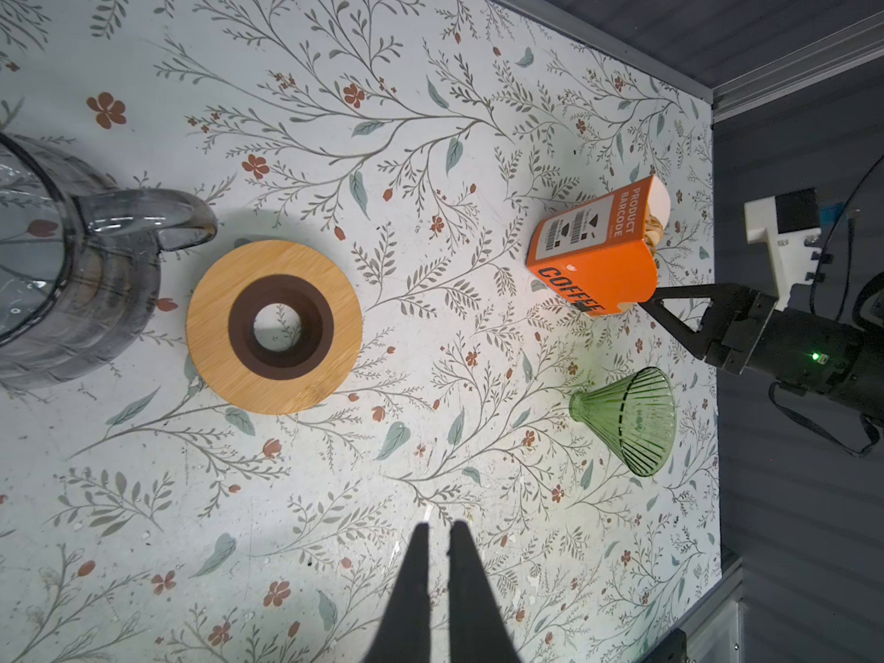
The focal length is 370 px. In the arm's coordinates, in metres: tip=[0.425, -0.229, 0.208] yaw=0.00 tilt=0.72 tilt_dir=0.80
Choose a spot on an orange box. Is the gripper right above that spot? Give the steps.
Orange box: at (592, 258)
Going straight down, the gripper lands at: (290, 419)
Offset right in the image ≈ 0.224 m
Offset up in the image ≈ 0.115 m
Image right, in the arm's axes = (cos(yaw), sin(yaw)) = (cos(0.00), sin(0.00)) = (1.000, 0.000)
Image up, in the arm's axes = (-sin(yaw), cos(yaw)) = (0.000, 1.000)
Move = offset right · image right + offset up · image up = 0.224 · (1.000, 0.000) + 0.115 · (0.000, 1.000) = (0.224, 0.115) m
Goal = tip + move = (0.425, -0.229) + (0.224, 0.115) = (0.649, -0.114) m
Length of the move = √(0.224² + 0.115²) = 0.252 m
Lined up (within 0.02 m)? 0.252 ≥ 0.02, so no
